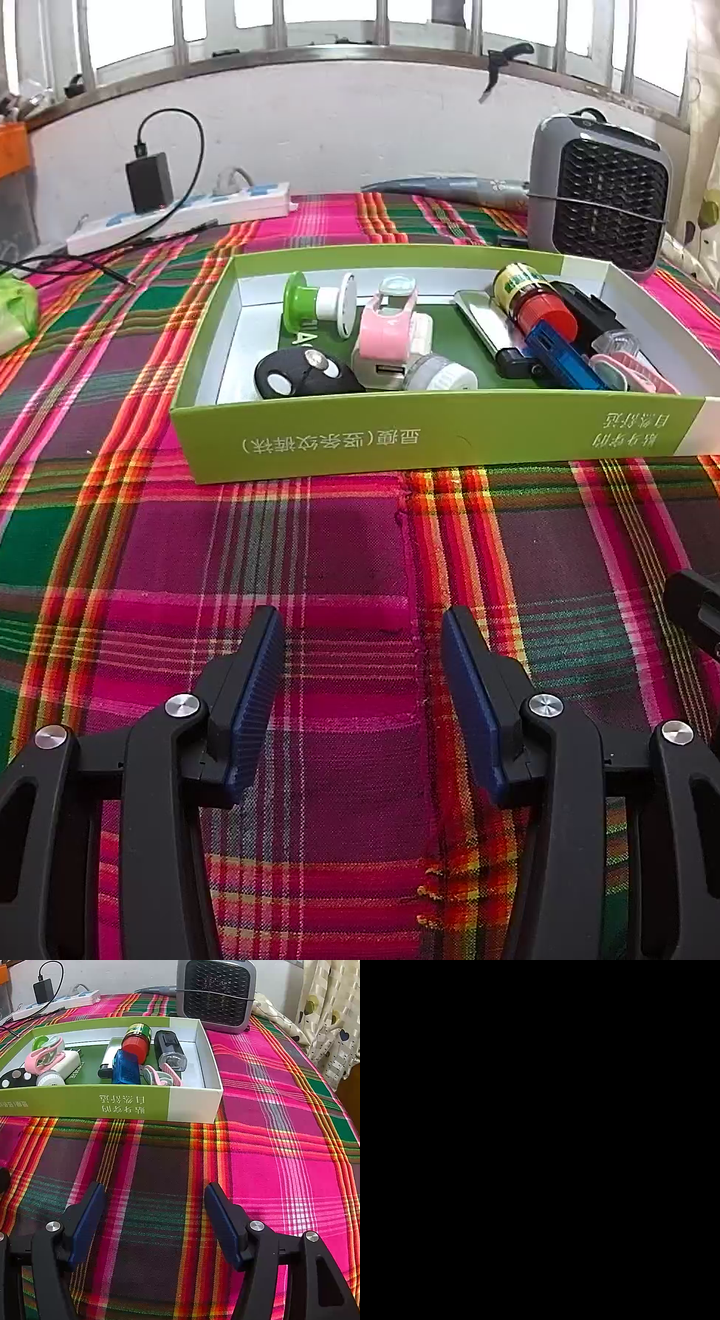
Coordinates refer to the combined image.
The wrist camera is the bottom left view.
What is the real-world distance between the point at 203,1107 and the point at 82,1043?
0.650 ft

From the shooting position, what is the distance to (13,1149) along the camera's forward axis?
125 millimetres

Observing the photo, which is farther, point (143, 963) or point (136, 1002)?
point (143, 963)

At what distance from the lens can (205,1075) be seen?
18.8cm

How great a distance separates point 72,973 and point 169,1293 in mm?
774

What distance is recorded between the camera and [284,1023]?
1.291 ft

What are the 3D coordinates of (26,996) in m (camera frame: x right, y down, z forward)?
(-0.524, -0.519, 0.417)

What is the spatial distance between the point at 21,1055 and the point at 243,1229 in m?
0.30

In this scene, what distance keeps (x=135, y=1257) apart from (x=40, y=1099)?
135 millimetres

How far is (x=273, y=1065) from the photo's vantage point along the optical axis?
236 millimetres

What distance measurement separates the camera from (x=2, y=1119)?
0.14 metres

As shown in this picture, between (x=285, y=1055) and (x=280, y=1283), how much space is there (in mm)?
302

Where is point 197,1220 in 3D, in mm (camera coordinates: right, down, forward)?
(11, 48, 114)

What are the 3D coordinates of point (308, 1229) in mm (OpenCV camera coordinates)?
(94, 63, 113)

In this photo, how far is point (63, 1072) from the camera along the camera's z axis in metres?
0.17

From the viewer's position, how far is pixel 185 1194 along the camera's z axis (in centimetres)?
12.4

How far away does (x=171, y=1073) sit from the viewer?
169 millimetres

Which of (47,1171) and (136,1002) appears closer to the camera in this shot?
(47,1171)

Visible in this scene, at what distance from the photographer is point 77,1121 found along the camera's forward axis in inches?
5.87

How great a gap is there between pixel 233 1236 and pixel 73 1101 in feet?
0.45

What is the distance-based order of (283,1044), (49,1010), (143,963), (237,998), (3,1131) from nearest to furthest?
(3,1131)
(237,998)
(283,1044)
(49,1010)
(143,963)

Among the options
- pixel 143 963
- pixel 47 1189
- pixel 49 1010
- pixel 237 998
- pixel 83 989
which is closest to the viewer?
pixel 47 1189

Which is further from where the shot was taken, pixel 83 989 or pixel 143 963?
pixel 143 963
